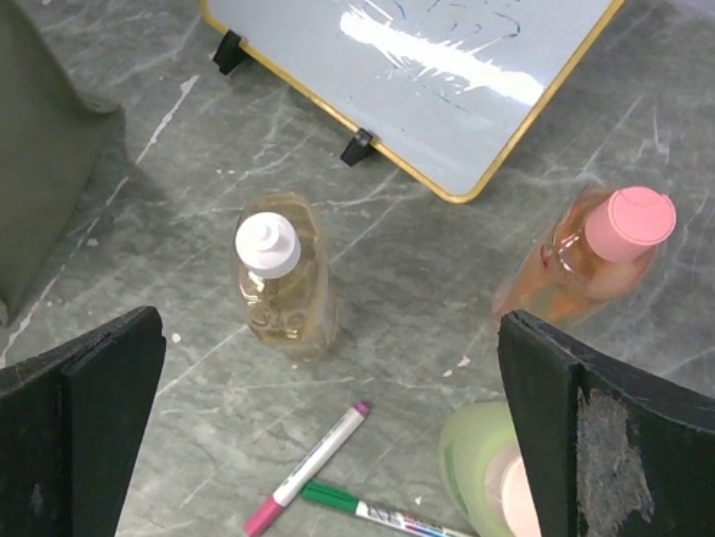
Query: What distance is the point at (415, 256) from the camera at?
(A) 46.5 cm
(B) 87.6 cm
(C) 13.1 cm
(D) 24.6 cm
Result: A
Query: What's the z-distance of the point at (500, 117) from the camera?
(A) 17.4 cm
(B) 42.2 cm
(C) 65.6 cm
(D) 27.1 cm
Result: B
Query: How far off is the red marker @ (311, 468) from whoever took this picture?
(A) 41.8 cm
(B) 408.0 cm
(C) 190.9 cm
(D) 89.3 cm
Result: A
Query: Can you tell how far the green pump bottle @ (493, 471) is from the camera?
(A) 14.4 cm
(B) 27.7 cm
Result: B
Query: What depth would a depth sensor at the camera report for the amber bottle @ (283, 276)?
(A) 54.3 cm
(B) 29.6 cm
(C) 16.1 cm
Result: B
